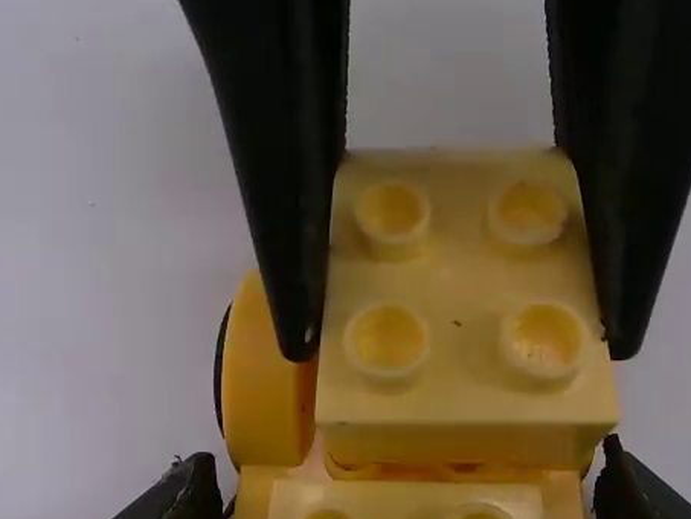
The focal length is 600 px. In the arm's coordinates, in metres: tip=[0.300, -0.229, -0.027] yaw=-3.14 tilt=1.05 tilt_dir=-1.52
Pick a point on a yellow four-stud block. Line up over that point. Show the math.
Yellow four-stud block: pixel (462, 299)
Going straight down, the gripper lands at: (397, 490)
Offset right in the image ≈ 0.010 m
Offset up in the image ≈ 0.011 m
Image right, in the arm's axes = (cos(yaw), sin(yaw)) = (cos(-3.14), sin(-3.14)) = (-1.000, -0.002)
Image up, in the arm's axes = (-sin(yaw), cos(yaw)) = (0.002, -1.000)
Move = offset right · image right + offset up · image up = 0.010 · (-1.000, -0.002) + 0.011 · (0.002, -1.000) = (-0.010, -0.011) m
Goal = tip + move = (0.300, -0.229) + (-0.010, -0.011) = (0.290, -0.240) m
Distance to move = √((-0.010)² + (-0.011)²) = 0.015 m
Lined up before moving (within 0.02 m)? 0.015 < 0.02, so yes
